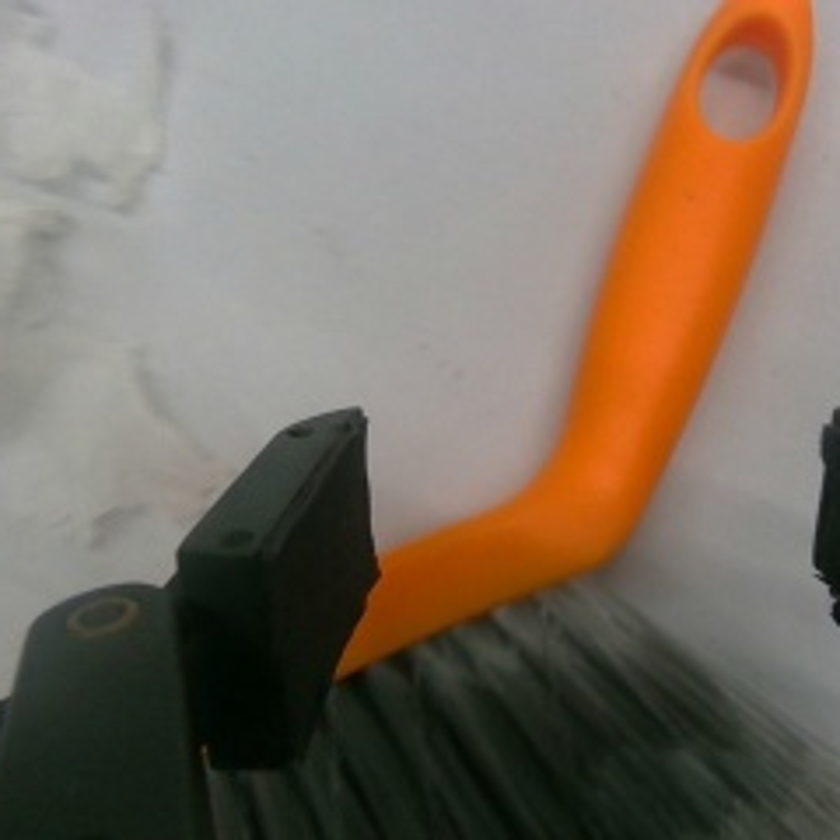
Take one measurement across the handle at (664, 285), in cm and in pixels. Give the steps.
Actual size ≈ 12.0 cm
Edge pixels: (458, 624), (810, 47)
Apparent size = √((810 - 458)² + (624 - 47)²) = 676 px
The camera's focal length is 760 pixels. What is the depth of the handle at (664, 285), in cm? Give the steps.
Depth = focal length · actual size / apparent size = 760 · 12.0 / 676 = 13.5 cm
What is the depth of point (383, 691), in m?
0.134
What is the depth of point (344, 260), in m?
0.153
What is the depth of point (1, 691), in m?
0.147
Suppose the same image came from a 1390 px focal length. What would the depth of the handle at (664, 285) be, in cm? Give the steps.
Depth = focal length · actual size / apparent size = 1390 · 12.0 / 676 = 24.7 cm
